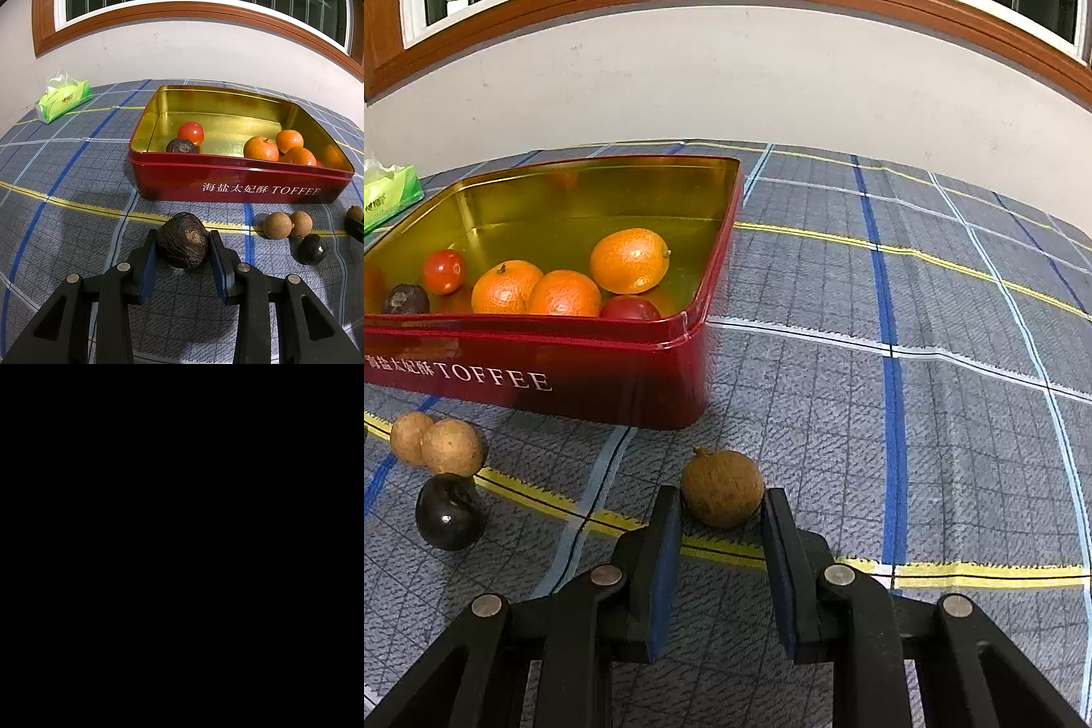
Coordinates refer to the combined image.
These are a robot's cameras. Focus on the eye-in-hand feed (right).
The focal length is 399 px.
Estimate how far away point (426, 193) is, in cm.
38.5
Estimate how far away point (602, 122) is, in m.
0.517
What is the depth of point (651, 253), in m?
0.182
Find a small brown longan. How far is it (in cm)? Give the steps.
Pixel: (723, 486)
Edges: (718, 528), (725, 449)
Size in the image = √((725 - 718)² + (528 - 449)²) = 79 px
Real size ≈ 2.4 cm
Depth = focal length · real size / size in the image = 399 · 2.4 / 79 = 12.1 cm
